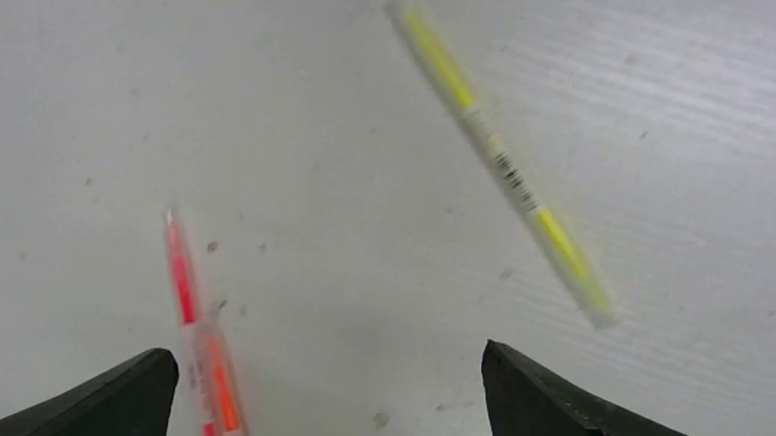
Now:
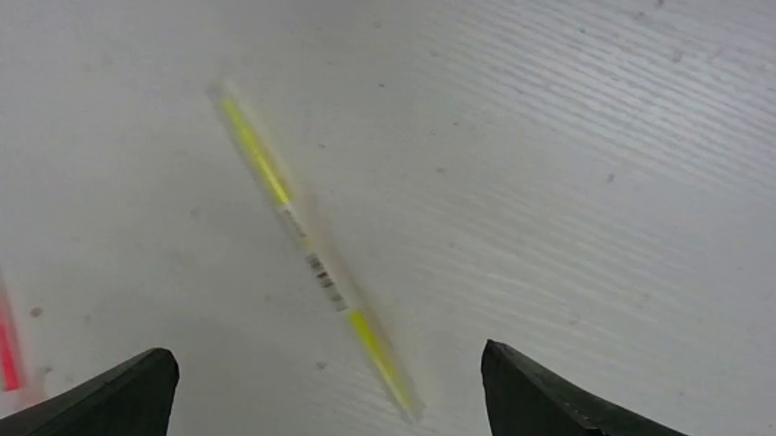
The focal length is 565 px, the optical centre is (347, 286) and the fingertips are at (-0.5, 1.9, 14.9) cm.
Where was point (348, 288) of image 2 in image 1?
[537, 186]
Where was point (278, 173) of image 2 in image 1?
[461, 75]
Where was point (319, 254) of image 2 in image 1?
[507, 151]
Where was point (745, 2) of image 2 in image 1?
out of view
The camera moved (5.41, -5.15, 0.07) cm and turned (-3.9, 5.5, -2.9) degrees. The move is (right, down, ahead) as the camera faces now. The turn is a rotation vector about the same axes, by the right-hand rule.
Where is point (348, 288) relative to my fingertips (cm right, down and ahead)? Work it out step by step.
Match in image 1: (537, 186)
Lens distortion: small
Corrected for the turn = (537, 186) rotated by (3.9, -5.5, 2.9) degrees = (486, 157)
Shift in x = 486 - 348 = 138 px
Pixels from centre = 486 - 347 = 139 px
Depth = (focal length * move right - pixels from centre * move ahead) / shift = (565 * 5.41 - 139 * 0.07) / 138 = (3056.65 - 9.73) / 138 = 3046.92 / 138 = 22.1 cm
Right of the camera = (x - centre x) * depth / focal length = (348 - 347) * 22.1 / 565 = 0.0 cm
Down from the camera = (y - centre y) * depth / focal length = (288 - 286) * 22.1 / 565 = 0.1 cm
Offset = (right, down, depth) - fingertips = (0.0, 0.1, 22.1) - (-0.5, 1.9, 14.9) = (0.5, -1.8, 7.2) cm
Between the fingers? no
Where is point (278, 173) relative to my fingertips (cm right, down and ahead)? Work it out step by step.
Match in image 1: (461, 75)
Lens distortion: small
Corrected for the turn = (461, 75) rotated by (3.9, -5.5, 2.9) degrees = (419, 39)
Shift in x = 419 - 278 = 141 px
Pixels from centre = 419 - 347 = 72 px
Depth = (focal length * move right - pixels from centre * move ahead) / shift = (565 * 5.41 - 72 * 0.07) / 141 = (3056.65 - 5.04) / 141 = 3051.61 / 141 = 21.6 cm
Right of the camera = (x - centre x) * depth / focal length = (278 - 347) * 21.6 / 565 = -2.6 cm
Down from the camera = (y - centre y) * depth / focal length = (173 - 286) * 21.6 / 565 = -4.3 cm
Offset = (right, down, depth) - fingertips = (-2.6, -4.3, 21.6) - (-0.5, 1.9, 14.9) = (-2.1, -6.2, 6.7) cm
Between the fingers? no
